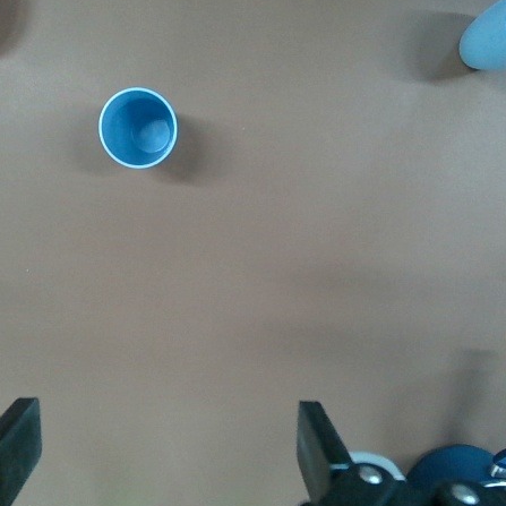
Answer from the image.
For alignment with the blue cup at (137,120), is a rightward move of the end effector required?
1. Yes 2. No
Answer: 2
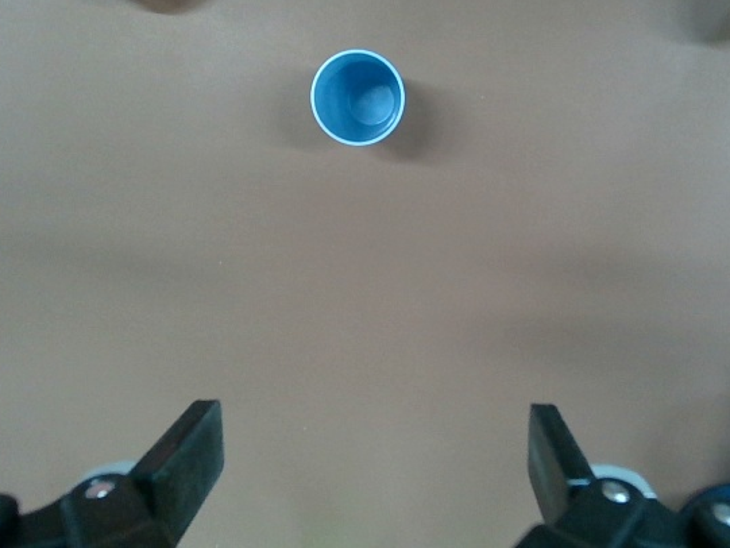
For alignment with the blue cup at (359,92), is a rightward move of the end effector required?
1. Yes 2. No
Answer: 2
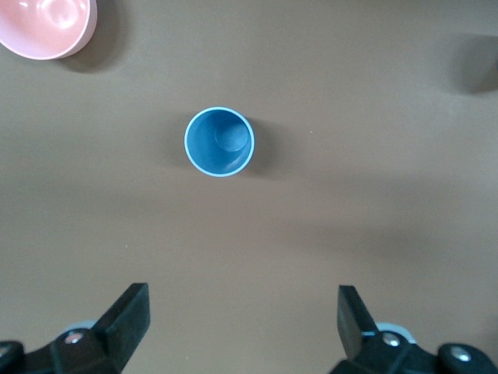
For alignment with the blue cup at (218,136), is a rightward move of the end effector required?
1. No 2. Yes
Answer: 1
